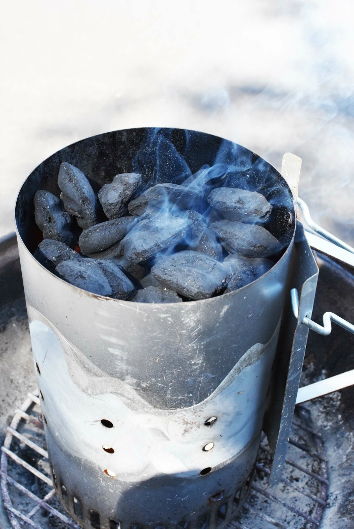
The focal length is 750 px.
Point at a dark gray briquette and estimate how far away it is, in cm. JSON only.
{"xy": [97, 277], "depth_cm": 46.3}
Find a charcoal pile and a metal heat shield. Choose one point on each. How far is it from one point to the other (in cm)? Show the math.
Charcoal pile: at (155, 236), depth ≈ 49.7 cm
Metal heat shield: at (289, 353), depth ≈ 53.0 cm
Difference in the image plane ≈ 12.4 cm
Depth difference = 53.0 − 49.7 = 3.3 cm
Distance = √(difference in the image plane² + depth difference²) = √(12.4² + 3.3²) = 12.8 cm
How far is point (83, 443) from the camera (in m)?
0.51
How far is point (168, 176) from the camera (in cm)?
61.7
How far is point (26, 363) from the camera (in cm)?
68.4
